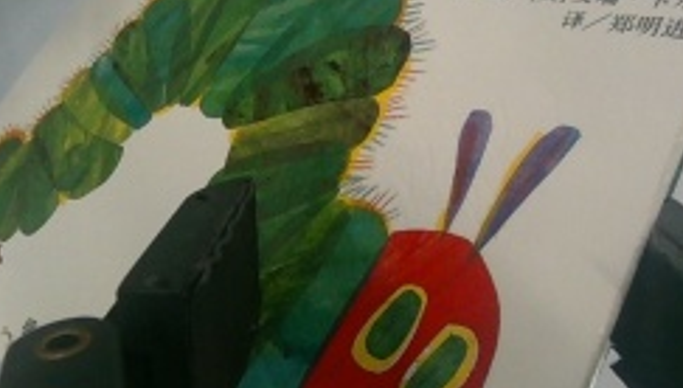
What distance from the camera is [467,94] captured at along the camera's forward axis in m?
0.096

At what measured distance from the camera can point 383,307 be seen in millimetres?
88

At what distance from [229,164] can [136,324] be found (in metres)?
0.058

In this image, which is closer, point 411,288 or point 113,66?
point 411,288

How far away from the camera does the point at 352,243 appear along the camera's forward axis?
9.5cm

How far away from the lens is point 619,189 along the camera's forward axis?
3.16 inches

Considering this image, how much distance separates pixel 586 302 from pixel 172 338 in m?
0.051

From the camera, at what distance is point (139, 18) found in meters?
0.181

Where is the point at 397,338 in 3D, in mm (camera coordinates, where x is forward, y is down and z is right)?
(86, 20, 8)

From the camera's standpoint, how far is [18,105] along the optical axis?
18.6 centimetres

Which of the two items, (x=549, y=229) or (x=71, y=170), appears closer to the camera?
(x=549, y=229)

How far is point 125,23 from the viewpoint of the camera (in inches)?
7.18

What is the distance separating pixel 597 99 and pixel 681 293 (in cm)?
2.9

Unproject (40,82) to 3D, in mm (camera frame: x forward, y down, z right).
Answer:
(187, -33, -90)

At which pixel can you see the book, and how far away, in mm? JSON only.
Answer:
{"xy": [338, 133], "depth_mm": 110}

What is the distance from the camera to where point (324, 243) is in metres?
0.097

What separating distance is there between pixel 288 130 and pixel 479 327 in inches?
2.25
